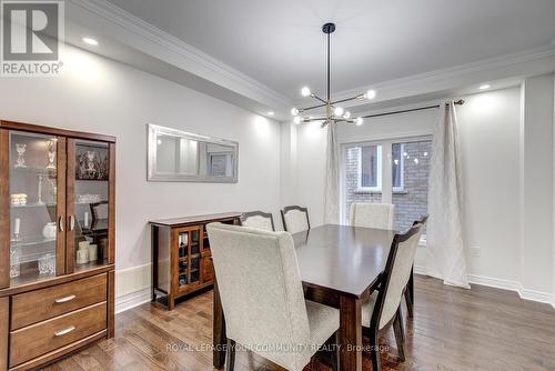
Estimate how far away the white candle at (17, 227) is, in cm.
175.5
